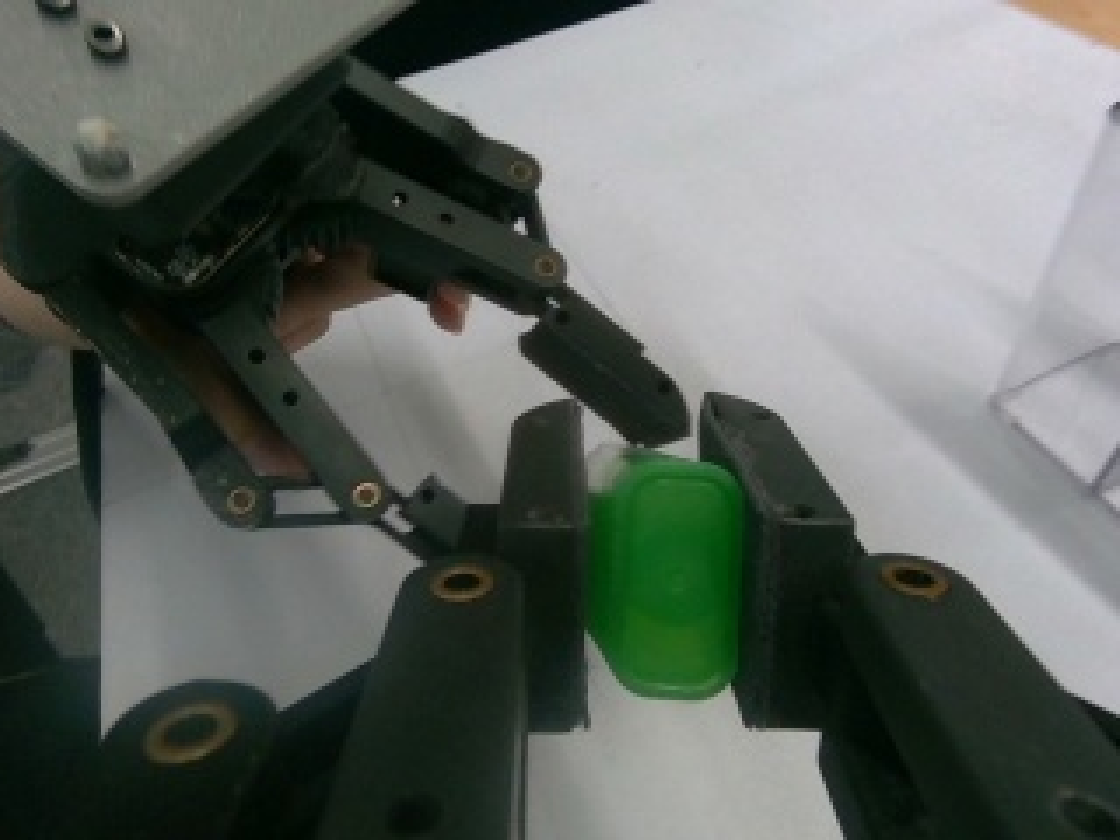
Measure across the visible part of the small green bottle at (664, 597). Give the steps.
Physical size ≈ 2.6 cm
Endpoints: (661, 694), (670, 460)
Apparent size = √((670 - 661)² + (694 - 460)²) = 234 px
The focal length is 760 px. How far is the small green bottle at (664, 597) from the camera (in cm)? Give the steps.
Distance = focal length × physical size / apparent size = 760 × 2.6 / 234 = 8.4 cm
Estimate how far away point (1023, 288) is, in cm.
28.0
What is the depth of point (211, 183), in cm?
13.8
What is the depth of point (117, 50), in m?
0.105
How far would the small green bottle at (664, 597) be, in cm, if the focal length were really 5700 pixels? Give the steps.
Distance = focal length × physical size / apparent size = 5700 × 2.6 / 234 = 63.3 cm
